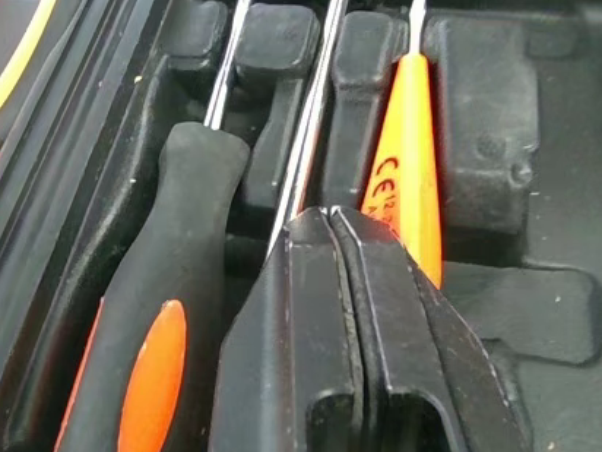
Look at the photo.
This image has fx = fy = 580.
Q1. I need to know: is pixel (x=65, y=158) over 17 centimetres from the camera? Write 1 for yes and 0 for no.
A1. 0

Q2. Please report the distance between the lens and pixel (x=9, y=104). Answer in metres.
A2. Pixel (x=9, y=104) sits about 0.13 metres away.

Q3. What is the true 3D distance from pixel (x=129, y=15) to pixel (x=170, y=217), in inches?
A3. approx 2 inches

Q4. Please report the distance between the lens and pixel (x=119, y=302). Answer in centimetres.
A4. The camera is 10 centimetres from pixel (x=119, y=302).

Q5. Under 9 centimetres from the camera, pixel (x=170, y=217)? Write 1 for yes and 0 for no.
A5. 0

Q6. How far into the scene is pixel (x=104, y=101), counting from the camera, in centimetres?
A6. The camera is 12 centimetres from pixel (x=104, y=101).

